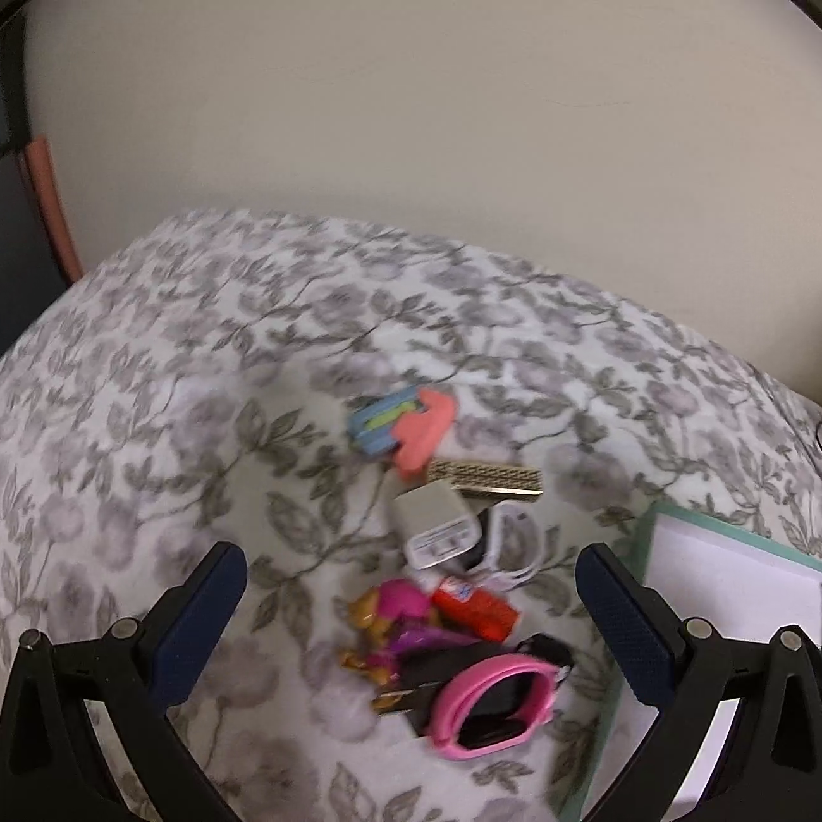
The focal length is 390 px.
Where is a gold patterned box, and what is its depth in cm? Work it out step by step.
Pixel: (487, 479)
Edges: (422, 473), (542, 487)
Apparent span = sqrt((542 - 422)^2 + (487 - 473)^2) = 121 px
Physical span: about 8.3 cm
Depth = focal length * physical span / apparent span = 390 * 8.3 / 121 = 26.8 cm
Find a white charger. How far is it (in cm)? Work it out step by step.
Pixel: (435, 525)
Edges: (401, 537), (470, 509)
Apparent span = sqrt((470 - 401)^2 + (537 - 509)^2) = 74 px
Physical span: about 4.2 cm
Depth = focal length * physical span / apparent span = 390 * 4.2 / 74 = 22.1 cm
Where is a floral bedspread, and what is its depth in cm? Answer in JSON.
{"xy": [159, 392], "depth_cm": 30.9}
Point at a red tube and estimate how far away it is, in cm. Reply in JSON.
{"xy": [475, 607], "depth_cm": 20.3}
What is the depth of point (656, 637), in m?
0.063
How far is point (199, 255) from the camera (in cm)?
46.2
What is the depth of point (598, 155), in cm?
33.1
